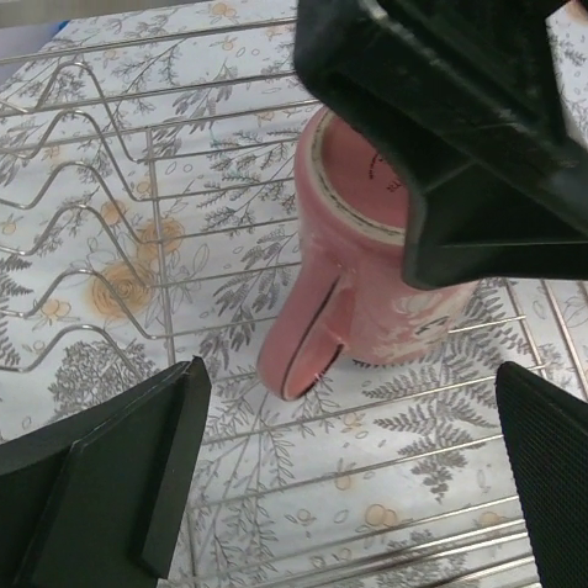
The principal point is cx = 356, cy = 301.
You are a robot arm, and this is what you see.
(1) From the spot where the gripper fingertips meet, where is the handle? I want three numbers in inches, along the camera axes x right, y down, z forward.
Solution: (-0.8, 0.1, 2.7)
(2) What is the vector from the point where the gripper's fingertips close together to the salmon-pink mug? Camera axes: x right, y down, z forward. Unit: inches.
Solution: (0.1, -0.5, 2.5)
